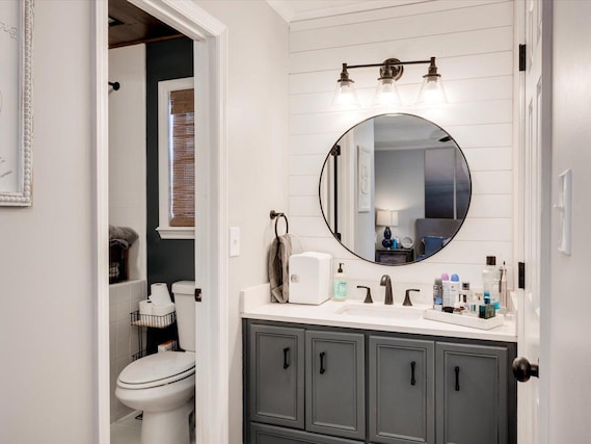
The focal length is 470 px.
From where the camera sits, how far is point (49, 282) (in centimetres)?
130

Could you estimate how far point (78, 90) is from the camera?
138 centimetres

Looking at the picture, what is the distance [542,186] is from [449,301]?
1588mm

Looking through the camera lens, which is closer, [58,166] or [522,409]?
[58,166]

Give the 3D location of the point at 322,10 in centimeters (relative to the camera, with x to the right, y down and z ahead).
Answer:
(16, -126, 283)

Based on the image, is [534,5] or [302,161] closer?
[534,5]

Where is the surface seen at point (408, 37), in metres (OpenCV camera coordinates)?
(0.64, -1.05, 2.68)

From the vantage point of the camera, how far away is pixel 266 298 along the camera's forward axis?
8.69 feet

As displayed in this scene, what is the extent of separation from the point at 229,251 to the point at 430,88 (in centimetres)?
136

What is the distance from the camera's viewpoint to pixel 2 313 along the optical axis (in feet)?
3.89

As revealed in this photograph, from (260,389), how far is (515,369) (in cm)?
155

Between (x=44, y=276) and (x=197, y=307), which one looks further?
(x=197, y=307)

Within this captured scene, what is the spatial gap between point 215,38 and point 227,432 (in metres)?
1.83

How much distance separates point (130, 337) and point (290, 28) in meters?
2.23

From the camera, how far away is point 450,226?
261 centimetres

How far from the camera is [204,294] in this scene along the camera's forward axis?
2.19m

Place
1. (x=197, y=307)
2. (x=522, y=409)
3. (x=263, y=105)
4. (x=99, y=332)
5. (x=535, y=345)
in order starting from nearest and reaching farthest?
(x=535, y=345), (x=99, y=332), (x=522, y=409), (x=197, y=307), (x=263, y=105)

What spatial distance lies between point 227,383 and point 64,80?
1519 mm

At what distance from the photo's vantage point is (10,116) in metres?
1.19

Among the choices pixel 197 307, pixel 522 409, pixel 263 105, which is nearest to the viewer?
pixel 522 409

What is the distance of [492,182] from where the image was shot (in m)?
2.52

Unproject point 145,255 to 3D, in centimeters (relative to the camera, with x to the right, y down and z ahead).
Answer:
(-100, 22, 321)

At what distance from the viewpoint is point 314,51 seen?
2.90 metres
